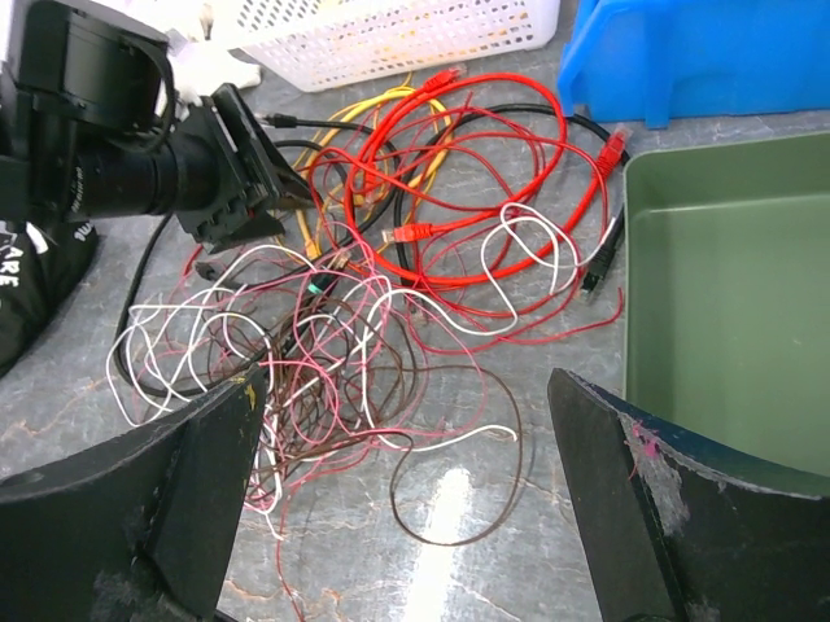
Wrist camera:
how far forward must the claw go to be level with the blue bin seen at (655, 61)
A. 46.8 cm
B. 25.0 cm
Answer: B
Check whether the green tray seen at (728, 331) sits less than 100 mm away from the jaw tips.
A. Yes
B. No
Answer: B
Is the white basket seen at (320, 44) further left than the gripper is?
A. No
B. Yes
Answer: B
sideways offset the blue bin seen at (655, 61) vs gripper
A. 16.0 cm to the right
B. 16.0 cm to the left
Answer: A
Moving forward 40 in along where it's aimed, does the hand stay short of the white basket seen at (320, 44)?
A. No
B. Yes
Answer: A
